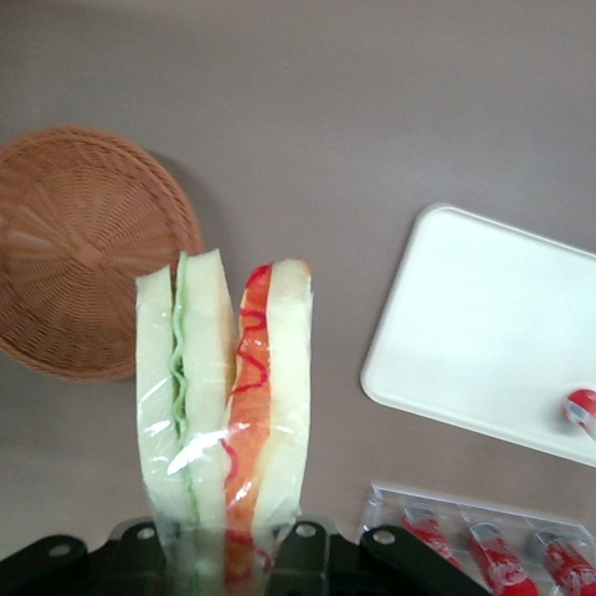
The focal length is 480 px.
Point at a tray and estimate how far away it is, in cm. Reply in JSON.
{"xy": [514, 333], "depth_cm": 61.8}
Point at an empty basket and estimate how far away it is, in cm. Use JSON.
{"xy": [71, 248], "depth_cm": 58.3}
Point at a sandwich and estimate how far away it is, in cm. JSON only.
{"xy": [225, 395], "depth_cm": 13.4}
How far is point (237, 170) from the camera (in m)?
0.58
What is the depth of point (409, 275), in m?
0.60
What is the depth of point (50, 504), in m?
0.67
